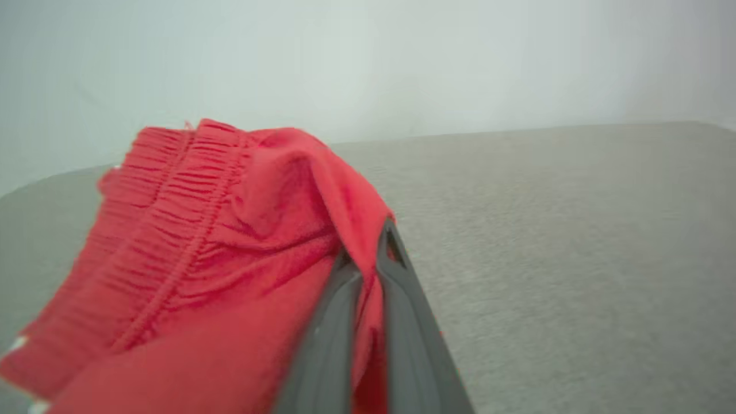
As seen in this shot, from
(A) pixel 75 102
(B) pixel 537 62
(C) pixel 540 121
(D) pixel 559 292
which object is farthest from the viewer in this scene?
(C) pixel 540 121

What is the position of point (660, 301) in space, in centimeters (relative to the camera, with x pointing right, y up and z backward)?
(16.1, -5.5, -14.4)

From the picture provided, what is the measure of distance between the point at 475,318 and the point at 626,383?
68 mm

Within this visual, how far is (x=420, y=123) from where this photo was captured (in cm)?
47.3

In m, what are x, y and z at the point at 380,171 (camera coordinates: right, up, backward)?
(0.012, 0.023, -0.230)

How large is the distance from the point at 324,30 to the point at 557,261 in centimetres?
36.1

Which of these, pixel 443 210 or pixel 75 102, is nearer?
pixel 443 210

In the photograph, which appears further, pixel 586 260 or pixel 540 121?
pixel 540 121

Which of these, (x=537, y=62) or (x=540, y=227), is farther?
(x=537, y=62)

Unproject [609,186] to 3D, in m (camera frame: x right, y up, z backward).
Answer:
(0.201, 0.011, -0.223)

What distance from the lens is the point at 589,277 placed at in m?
0.15

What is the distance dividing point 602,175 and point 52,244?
408mm

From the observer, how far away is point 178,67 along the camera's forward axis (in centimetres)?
34.7

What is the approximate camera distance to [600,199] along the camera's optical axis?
0.21 meters

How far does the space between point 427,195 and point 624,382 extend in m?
0.14

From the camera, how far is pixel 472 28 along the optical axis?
1.291 ft

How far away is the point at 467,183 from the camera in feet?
0.71

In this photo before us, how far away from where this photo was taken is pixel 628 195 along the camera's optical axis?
0.21 metres

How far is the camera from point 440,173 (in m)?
0.23

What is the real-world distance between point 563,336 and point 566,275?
0.123ft

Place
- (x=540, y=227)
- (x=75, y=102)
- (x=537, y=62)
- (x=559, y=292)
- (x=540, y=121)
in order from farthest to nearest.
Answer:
1. (x=540, y=121)
2. (x=537, y=62)
3. (x=75, y=102)
4. (x=540, y=227)
5. (x=559, y=292)

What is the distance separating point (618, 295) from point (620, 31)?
0.53 meters

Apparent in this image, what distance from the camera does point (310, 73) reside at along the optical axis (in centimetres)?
38.6
